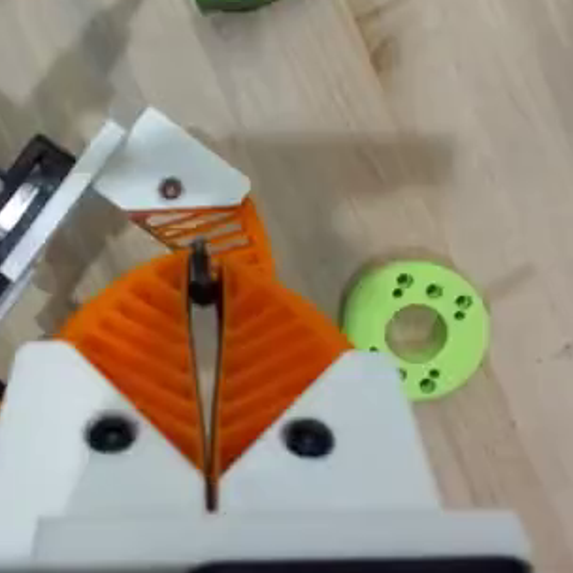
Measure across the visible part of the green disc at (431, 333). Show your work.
Physical size ≈ 9.0 cm
Edges: (368, 272), (472, 373)
Size in the image = sqrt((472 - 368)^2 + (373 - 272)^2) = 145 px
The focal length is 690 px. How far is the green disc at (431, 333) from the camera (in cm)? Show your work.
Depth = focal length * physical size / size in the image = 690 * 9.0 / 145 = 42.8 cm
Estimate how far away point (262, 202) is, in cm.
44.3
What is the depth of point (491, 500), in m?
0.459
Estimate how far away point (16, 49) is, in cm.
44.1
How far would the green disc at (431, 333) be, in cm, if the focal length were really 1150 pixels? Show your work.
Depth = focal length * physical size / size in the image = 1150 * 9.0 / 145 = 71.4 cm
